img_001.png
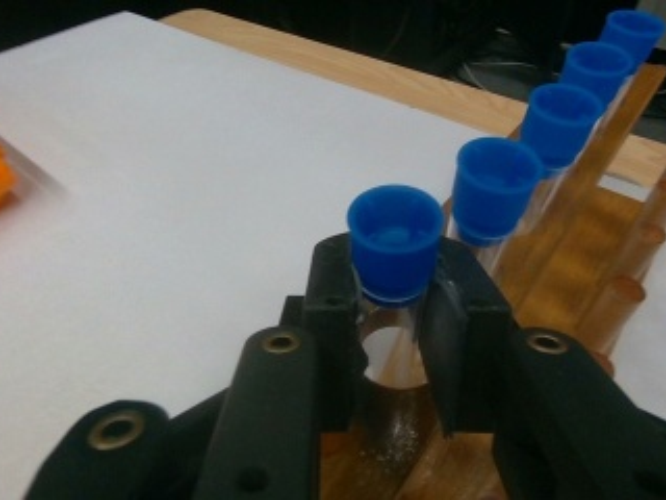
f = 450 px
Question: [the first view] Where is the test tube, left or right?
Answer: right

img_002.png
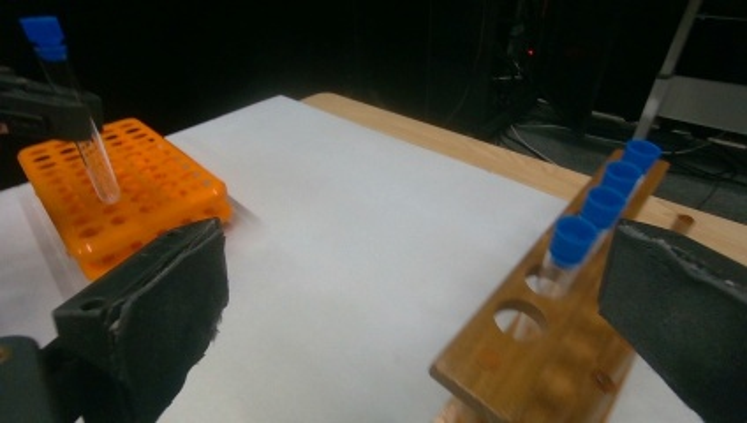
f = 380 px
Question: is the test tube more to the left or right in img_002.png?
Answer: left

